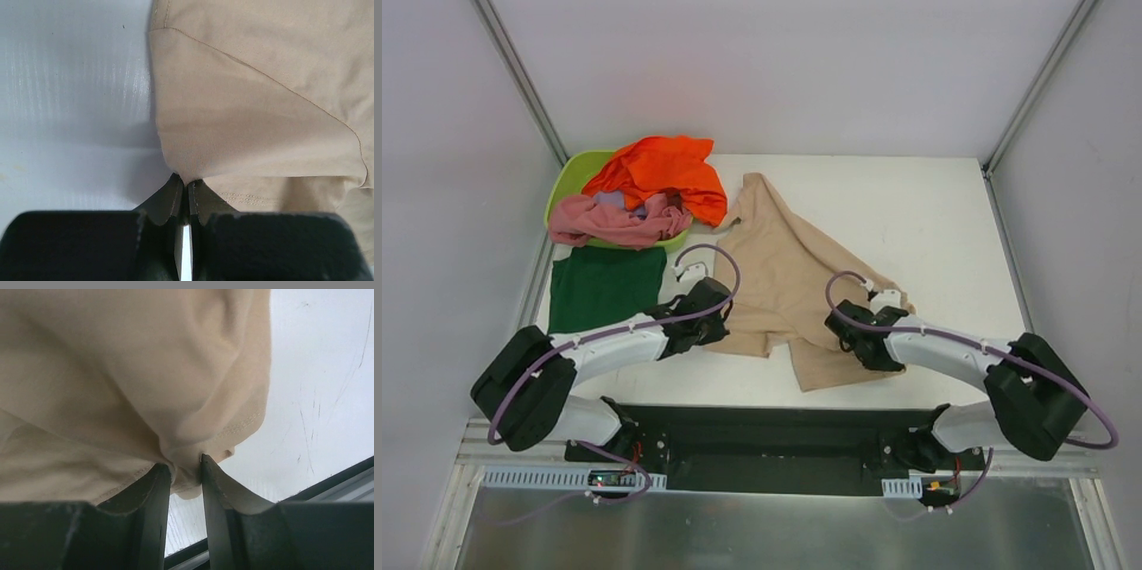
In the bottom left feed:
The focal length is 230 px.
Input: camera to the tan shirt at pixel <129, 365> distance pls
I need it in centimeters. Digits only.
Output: 12.7
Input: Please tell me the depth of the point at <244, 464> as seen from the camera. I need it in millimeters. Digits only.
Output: 186
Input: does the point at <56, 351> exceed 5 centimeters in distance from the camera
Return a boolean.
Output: true
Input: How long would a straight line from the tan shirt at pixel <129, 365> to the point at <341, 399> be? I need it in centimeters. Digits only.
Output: 18.8
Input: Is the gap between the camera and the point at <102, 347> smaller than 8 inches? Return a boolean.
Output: true
